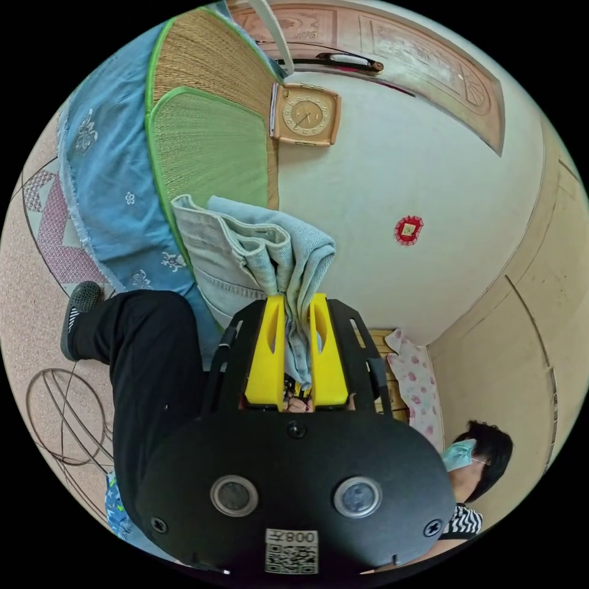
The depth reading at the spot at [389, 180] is 970 mm.
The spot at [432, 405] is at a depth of 1590 mm.
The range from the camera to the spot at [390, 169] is 906 mm.
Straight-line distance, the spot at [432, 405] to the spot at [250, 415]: 2711 mm.
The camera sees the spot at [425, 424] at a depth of 1393 mm.
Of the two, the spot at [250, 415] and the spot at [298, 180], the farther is the spot at [298, 180].
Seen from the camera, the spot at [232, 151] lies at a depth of 382 mm.
